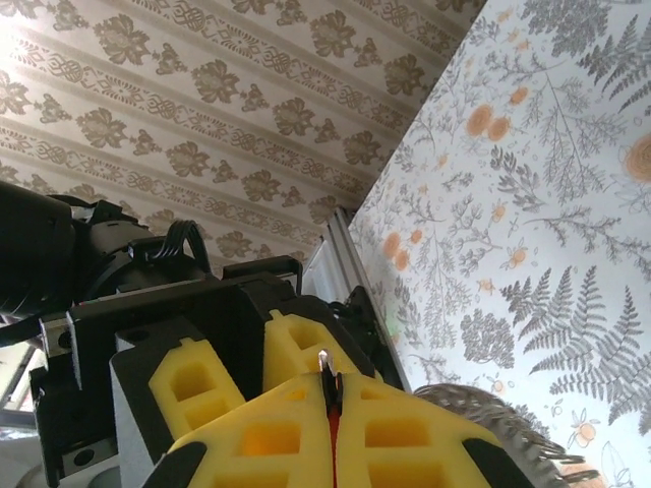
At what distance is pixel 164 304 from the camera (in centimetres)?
12.7

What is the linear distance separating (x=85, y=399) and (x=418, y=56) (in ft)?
2.205

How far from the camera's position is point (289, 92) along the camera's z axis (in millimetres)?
645

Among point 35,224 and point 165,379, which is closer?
point 165,379

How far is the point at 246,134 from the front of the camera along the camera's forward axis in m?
0.672

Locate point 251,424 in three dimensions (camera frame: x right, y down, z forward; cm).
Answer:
(-1.4, 3.2, 7.0)

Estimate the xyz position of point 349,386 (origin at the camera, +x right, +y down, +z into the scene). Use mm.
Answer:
(4, 29, 82)

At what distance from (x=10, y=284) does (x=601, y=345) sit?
1.184 feet

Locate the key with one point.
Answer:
(324, 361)

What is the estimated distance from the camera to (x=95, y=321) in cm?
11.4

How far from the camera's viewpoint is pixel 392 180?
0.630m

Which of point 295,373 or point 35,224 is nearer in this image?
point 295,373

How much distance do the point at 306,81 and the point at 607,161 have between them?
457mm

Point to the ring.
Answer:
[489,412]

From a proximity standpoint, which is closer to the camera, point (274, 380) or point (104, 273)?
point (274, 380)

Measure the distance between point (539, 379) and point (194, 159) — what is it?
0.597 m

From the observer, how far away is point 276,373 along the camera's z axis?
131 millimetres

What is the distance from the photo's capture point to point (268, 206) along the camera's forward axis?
2.498ft

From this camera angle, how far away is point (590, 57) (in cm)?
36.8
